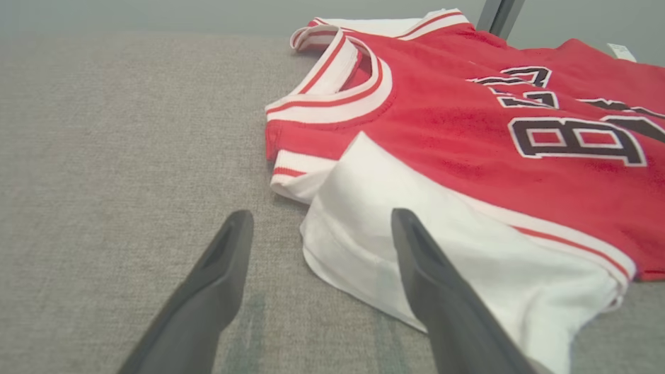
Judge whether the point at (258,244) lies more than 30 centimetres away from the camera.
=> No
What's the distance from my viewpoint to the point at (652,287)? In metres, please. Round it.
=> 0.15
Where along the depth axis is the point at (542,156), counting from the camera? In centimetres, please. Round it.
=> 19
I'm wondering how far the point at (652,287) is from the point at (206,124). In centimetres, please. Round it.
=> 24
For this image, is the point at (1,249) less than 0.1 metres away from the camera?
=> No
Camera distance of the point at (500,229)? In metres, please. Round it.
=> 0.13
